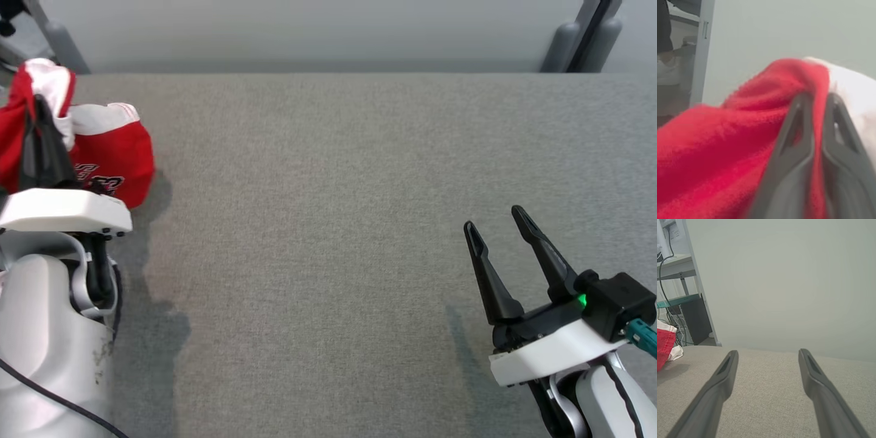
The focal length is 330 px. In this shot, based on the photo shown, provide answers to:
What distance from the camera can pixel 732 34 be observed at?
0.640 meters

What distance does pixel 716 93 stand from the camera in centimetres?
69.6

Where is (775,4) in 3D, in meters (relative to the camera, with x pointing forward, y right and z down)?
(0.590, 0.015, -0.188)

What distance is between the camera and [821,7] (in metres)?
0.563

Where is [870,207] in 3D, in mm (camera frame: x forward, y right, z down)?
(65, 20, 19)

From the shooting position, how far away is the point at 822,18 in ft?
1.866

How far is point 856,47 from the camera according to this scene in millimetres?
565

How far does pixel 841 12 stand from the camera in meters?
0.554

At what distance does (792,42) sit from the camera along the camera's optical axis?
0.603 meters

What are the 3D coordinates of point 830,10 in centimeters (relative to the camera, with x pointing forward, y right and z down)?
(55.9, 10.9, -17.1)

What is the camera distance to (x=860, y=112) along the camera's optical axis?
0.099 meters

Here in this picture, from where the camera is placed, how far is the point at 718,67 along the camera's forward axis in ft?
2.220
